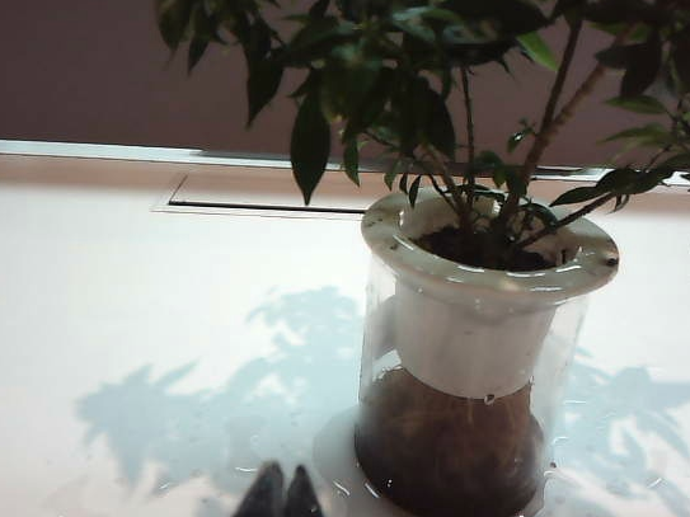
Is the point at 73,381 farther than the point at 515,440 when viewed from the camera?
Yes

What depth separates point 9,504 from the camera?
11.04 inches

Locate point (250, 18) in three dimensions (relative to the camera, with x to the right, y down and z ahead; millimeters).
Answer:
(-30, -78, 187)

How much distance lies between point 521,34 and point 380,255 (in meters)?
0.114

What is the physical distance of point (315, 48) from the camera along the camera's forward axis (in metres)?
0.152

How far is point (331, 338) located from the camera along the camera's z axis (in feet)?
1.365

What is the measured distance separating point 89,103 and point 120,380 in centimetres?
45.5

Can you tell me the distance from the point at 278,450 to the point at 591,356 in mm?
236

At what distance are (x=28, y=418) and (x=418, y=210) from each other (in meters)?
0.251

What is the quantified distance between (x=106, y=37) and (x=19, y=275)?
0.325 meters

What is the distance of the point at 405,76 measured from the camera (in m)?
0.175

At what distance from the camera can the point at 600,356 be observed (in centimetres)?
41.6

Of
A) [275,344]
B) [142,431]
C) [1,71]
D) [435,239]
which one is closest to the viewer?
[435,239]

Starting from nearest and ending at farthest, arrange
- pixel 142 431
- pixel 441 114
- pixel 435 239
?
pixel 441 114 < pixel 435 239 < pixel 142 431

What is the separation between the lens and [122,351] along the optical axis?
39.1 centimetres

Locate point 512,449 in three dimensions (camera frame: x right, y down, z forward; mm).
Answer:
(81, 92, 281)

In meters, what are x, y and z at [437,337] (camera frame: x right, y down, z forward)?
(0.040, 0.034, 0.251)

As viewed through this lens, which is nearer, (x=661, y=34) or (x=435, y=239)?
(x=661, y=34)

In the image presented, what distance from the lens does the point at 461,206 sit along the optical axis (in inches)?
10.01

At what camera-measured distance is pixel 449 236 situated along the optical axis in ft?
0.902

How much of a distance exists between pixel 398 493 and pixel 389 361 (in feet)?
0.223

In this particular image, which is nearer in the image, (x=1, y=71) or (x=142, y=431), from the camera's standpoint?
(x=142, y=431)

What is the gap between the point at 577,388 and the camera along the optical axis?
38.2cm
